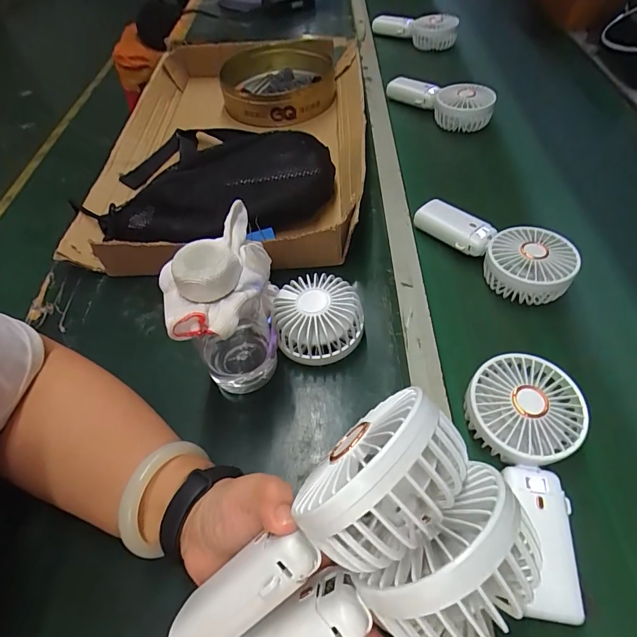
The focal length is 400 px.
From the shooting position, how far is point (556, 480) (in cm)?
30.1

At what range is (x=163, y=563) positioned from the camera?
0.967 feet

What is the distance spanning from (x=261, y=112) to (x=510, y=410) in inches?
20.38

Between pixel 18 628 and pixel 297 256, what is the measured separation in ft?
1.213

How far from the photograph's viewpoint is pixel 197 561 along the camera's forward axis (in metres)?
0.253

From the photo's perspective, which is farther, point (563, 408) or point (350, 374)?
point (350, 374)

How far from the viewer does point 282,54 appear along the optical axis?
655 millimetres

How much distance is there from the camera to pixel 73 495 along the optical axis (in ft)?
0.925

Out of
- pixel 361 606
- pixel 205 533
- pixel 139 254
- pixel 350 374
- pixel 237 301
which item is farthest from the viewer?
pixel 139 254

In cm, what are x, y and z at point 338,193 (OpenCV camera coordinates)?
(2.5, -15.5, 50.2)

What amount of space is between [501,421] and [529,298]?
0.525 ft

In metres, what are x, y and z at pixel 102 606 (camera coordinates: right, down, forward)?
(-0.151, 0.201, 0.283)

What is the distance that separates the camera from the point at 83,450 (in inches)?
11.03

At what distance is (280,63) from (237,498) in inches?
27.52

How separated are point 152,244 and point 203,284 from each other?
182mm

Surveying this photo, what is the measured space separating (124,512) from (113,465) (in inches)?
1.26

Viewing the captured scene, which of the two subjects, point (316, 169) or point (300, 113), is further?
point (300, 113)

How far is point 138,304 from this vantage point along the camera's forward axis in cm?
43.7

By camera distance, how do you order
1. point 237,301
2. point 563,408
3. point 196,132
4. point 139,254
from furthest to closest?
point 196,132 → point 139,254 → point 563,408 → point 237,301

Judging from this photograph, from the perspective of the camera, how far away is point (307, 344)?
36.6cm

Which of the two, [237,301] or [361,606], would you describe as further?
[237,301]

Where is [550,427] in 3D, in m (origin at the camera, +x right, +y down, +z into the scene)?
(0.182, 0.085, 0.317)

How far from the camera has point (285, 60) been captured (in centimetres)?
68.0
